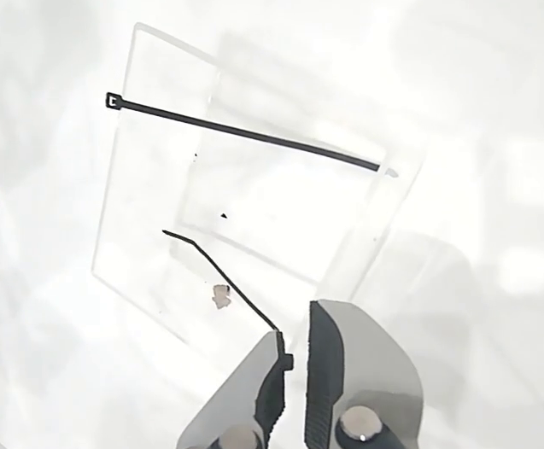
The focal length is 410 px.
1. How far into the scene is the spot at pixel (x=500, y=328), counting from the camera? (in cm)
approx. 13.3 centimeters
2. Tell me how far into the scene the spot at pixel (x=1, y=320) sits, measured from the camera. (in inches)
approx. 11.6 inches
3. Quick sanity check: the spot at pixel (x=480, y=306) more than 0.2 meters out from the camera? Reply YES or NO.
NO
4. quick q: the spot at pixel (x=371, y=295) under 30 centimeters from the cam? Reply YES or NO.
YES
